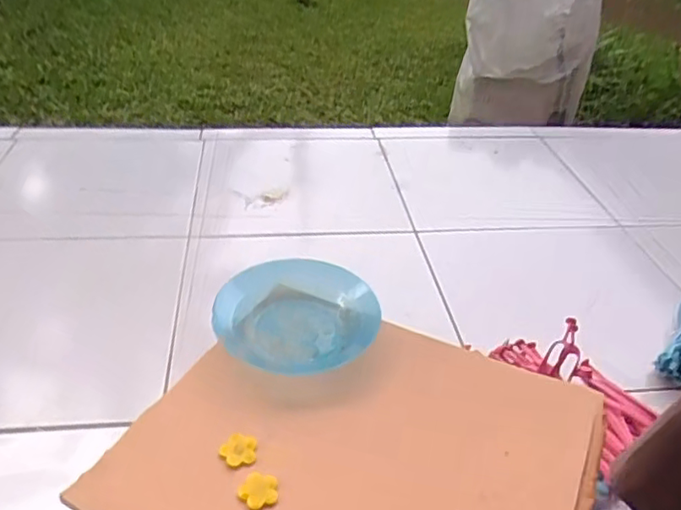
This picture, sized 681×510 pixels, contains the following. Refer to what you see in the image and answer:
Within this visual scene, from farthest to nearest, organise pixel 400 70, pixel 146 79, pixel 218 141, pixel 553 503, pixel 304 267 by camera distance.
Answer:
pixel 400 70 > pixel 146 79 > pixel 218 141 > pixel 304 267 > pixel 553 503

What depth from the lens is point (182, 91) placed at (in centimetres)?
205.3

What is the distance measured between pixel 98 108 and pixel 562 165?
1407mm

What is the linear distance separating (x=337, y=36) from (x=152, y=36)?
0.803 m

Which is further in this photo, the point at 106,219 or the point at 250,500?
the point at 106,219

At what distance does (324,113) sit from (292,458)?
1.820m

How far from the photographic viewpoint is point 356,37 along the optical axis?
8.900 feet

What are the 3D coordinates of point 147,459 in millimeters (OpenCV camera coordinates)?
(-121, 129, 379)

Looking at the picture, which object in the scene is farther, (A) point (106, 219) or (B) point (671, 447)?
(A) point (106, 219)

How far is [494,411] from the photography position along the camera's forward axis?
41.9 centimetres

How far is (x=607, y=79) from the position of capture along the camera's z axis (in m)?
2.055

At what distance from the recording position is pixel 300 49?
252.8 cm

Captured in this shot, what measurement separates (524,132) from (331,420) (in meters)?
1.115

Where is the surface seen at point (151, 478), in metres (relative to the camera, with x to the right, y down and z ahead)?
(-0.116, 0.137, 0.369)

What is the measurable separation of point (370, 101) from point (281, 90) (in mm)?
320

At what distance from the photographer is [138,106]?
1.927 meters

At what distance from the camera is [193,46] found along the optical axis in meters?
2.450

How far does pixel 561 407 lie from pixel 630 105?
2002 mm

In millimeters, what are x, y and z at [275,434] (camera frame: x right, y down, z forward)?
(-44, 120, 404)

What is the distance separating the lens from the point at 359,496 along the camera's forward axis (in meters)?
0.371

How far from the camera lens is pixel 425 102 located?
2.127 meters

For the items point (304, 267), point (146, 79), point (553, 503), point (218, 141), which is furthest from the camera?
point (146, 79)

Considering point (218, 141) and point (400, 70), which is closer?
point (218, 141)
